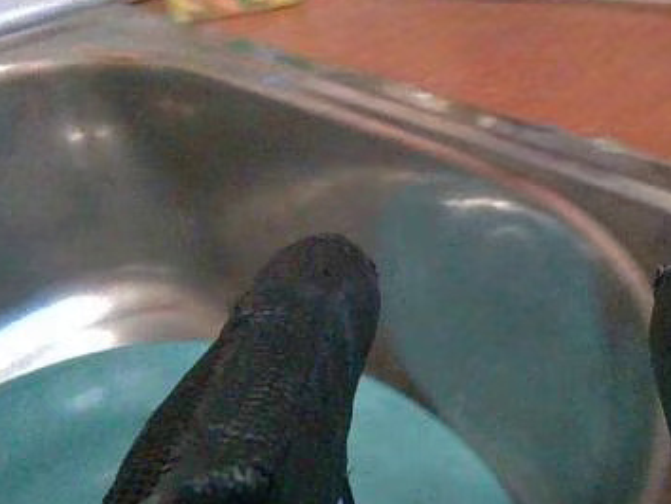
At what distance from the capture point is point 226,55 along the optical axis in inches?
14.20

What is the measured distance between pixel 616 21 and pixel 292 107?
0.516ft

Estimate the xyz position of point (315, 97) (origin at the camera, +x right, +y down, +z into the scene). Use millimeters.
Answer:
(-7, -61, 307)

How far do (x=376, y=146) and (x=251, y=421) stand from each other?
221mm

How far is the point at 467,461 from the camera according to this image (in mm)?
292

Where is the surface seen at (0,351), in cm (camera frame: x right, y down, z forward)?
(-16.2, 4.8, 40.5)

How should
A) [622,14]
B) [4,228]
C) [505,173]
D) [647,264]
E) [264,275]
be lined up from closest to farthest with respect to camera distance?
[264,275], [647,264], [505,173], [622,14], [4,228]

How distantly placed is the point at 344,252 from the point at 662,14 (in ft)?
1.002

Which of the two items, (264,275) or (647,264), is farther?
(647,264)

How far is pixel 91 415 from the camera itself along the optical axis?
0.316 m

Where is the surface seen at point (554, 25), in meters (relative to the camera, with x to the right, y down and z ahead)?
(0.102, -0.106, 0.346)

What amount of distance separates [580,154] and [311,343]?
18.3 cm

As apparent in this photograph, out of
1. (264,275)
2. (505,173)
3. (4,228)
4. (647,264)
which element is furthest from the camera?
(4,228)

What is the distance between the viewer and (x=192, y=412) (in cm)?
7.0

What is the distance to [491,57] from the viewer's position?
325 mm

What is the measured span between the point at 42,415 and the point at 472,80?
211mm

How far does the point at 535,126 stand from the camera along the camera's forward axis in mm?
259

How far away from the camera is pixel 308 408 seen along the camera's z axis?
7.1 centimetres

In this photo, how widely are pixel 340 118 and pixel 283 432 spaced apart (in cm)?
23.5

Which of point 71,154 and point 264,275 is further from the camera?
point 71,154

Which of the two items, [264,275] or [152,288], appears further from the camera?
[152,288]

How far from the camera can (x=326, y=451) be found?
0.077m

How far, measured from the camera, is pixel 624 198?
21.2 centimetres
